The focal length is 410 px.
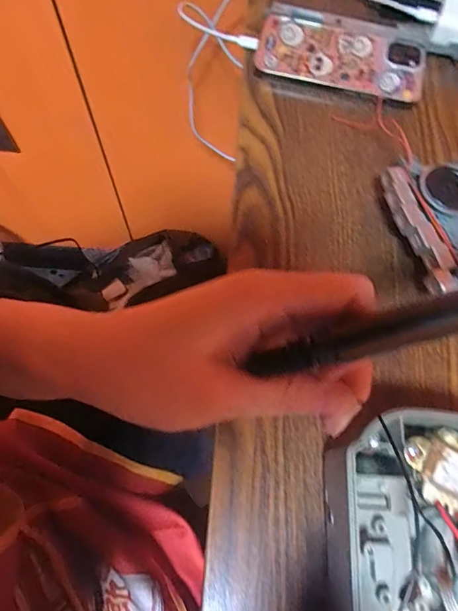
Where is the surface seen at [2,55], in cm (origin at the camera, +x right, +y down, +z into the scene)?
(-30.3, -33.4, 54.4)

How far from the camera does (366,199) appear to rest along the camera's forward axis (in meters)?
0.313

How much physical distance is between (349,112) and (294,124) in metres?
0.048

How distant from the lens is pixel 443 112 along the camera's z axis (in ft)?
1.136

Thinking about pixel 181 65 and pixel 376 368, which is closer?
pixel 376 368

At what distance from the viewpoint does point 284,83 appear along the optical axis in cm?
34.4

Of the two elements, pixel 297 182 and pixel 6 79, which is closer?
pixel 297 182

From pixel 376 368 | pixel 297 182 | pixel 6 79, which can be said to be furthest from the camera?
pixel 6 79

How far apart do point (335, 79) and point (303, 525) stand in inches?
13.18

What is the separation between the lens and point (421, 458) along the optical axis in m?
0.208

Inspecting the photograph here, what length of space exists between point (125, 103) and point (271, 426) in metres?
0.469

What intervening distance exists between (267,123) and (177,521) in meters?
0.373

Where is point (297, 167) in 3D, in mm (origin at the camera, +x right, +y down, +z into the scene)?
(54, -108, 321)

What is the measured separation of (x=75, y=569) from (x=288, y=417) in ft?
0.913

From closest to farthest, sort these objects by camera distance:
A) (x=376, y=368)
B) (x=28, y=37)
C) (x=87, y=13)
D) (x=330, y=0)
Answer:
(x=376, y=368), (x=330, y=0), (x=87, y=13), (x=28, y=37)

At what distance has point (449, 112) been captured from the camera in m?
0.346

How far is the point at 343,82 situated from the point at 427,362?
9.32 inches

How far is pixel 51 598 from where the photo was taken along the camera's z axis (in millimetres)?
325

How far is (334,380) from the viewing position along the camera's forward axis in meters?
0.147

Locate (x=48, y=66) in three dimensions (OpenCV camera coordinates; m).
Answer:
(-0.268, -0.354, 0.604)

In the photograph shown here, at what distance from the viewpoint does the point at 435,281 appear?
0.256m

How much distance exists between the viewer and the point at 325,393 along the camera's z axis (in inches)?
5.84

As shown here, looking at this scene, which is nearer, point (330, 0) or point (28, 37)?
point (330, 0)
